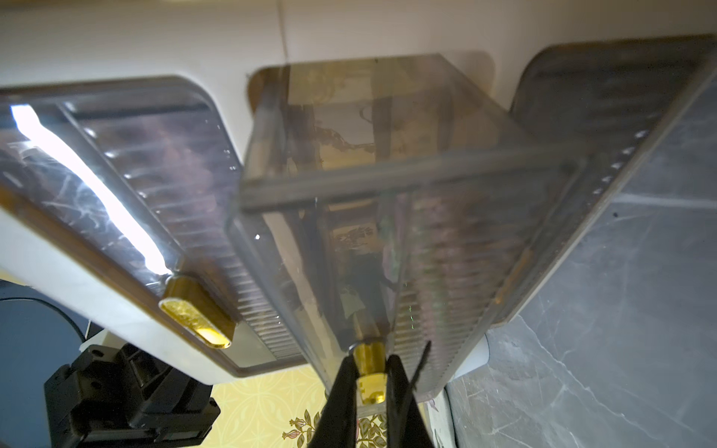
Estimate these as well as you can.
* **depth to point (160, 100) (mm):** 61
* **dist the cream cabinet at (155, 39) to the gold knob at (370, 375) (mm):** 104
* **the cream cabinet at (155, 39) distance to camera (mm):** 54
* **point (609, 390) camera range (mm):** 143
